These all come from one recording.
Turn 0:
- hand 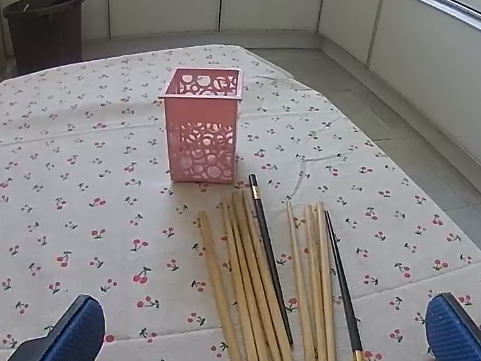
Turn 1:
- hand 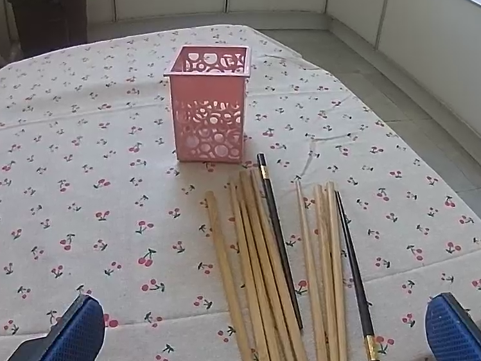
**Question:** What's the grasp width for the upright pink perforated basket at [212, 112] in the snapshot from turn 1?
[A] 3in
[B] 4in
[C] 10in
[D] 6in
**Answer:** [A] 3in

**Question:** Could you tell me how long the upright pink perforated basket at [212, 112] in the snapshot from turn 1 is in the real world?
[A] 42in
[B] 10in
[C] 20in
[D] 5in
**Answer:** [D] 5in

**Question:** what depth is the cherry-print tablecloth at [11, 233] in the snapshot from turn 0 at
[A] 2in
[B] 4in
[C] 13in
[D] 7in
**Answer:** [C] 13in

